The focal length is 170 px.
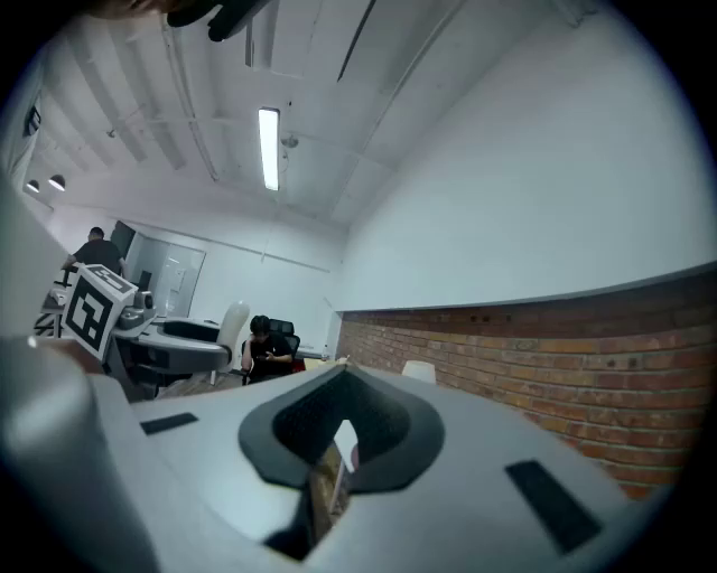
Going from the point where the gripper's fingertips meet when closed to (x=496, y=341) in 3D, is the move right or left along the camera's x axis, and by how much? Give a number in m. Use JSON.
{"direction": "right", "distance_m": 0.651}

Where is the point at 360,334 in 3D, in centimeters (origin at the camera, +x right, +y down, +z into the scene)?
(5.1, 57.6, 197.3)

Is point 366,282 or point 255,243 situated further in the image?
point 255,243

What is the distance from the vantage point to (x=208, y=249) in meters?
2.181

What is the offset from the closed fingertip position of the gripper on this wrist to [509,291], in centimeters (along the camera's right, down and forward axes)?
(59.6, -3.1, 41.5)

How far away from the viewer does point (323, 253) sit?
2.922 metres

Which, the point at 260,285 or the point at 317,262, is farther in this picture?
the point at 317,262

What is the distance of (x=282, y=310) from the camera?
2.513 meters

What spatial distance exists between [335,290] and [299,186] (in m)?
1.807

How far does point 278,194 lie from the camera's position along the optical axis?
2576mm

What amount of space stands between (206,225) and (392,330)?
10.525 feet

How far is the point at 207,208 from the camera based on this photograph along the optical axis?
2.210 meters

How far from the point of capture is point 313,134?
4.811ft

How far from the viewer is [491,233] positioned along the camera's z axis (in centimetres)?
62.9

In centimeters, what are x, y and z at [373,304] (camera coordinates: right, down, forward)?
(16.5, 17.9, 155.8)

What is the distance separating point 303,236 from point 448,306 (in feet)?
8.656

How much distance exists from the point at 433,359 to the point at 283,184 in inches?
117.17

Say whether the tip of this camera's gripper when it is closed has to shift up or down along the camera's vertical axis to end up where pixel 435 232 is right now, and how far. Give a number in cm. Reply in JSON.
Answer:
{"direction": "up", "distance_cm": 39.3}

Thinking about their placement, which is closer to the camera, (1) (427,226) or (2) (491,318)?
(2) (491,318)

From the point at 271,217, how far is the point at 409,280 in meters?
2.637

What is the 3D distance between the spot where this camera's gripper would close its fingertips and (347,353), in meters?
2.227

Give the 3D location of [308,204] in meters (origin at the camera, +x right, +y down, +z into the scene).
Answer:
(-0.839, -1.453, 2.788)

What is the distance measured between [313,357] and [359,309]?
38.09 inches

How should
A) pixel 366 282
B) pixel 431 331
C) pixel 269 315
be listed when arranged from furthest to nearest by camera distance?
pixel 269 315
pixel 366 282
pixel 431 331

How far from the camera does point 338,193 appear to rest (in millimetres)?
2369

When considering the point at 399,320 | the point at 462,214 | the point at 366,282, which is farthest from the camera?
the point at 366,282

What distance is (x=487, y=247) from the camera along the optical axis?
2.097 feet
